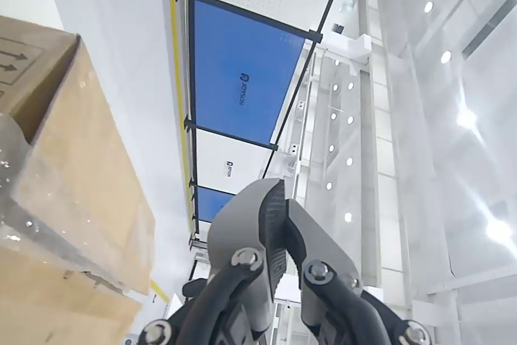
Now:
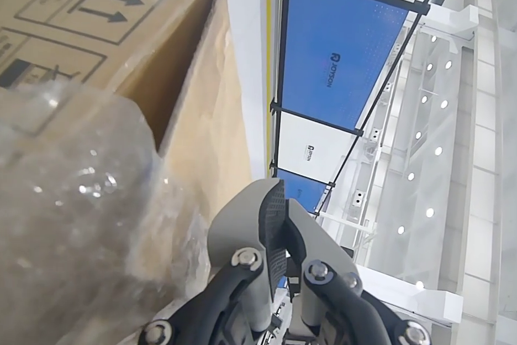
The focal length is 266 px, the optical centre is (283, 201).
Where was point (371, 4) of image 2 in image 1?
[272, 31]
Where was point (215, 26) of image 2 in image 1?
[77, 71]
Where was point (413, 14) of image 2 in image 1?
[310, 42]
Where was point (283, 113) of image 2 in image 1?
[198, 130]
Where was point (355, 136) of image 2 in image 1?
[271, 150]
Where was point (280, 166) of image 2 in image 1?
[200, 183]
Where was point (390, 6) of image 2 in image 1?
[289, 33]
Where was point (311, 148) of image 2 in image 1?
[230, 164]
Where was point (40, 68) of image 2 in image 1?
out of view
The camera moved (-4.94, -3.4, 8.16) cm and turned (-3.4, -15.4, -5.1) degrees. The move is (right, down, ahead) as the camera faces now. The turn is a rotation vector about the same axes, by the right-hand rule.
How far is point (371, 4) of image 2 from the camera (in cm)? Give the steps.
Same point in image 1: (272, 31)
Lens distortion: too large to triangulate
Depth ≈ 183.5 cm
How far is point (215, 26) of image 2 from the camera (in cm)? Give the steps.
Same point in image 1: (77, 71)
Lens distortion: too large to triangulate
Depth ≈ 9.9 cm
